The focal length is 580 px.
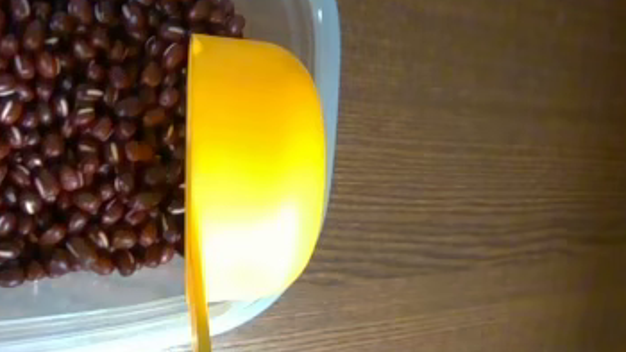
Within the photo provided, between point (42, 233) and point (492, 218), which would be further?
point (492, 218)

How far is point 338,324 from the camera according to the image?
0.280m

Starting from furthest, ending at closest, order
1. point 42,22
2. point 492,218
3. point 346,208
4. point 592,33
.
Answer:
1. point 592,33
2. point 492,218
3. point 346,208
4. point 42,22

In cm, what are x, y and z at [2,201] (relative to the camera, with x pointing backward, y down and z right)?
(-13.9, 0.6, -8.0)

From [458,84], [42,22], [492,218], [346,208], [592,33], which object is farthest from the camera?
[592,33]

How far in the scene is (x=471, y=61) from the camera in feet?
1.024

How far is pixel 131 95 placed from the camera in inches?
6.18

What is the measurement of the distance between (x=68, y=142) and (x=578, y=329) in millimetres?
370

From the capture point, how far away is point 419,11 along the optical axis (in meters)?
0.286

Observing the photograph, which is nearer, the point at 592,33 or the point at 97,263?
the point at 97,263

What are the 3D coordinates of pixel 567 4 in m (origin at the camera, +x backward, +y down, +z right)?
(-0.356, -0.098, 0.142)

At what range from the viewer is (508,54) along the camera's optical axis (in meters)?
0.329

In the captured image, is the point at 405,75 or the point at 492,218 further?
the point at 492,218

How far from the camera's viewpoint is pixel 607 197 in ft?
1.344

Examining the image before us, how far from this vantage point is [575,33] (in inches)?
14.34

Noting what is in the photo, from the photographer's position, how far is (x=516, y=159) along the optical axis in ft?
1.131

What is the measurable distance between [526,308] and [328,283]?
0.159 meters

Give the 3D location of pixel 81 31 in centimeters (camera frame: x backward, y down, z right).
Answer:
(-14.7, -3.9, -6.2)

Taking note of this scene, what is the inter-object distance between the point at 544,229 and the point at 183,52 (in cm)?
28.0

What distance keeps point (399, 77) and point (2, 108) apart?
0.623ft

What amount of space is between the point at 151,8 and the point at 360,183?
146mm

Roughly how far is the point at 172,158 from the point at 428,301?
19.5cm

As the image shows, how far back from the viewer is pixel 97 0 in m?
0.147
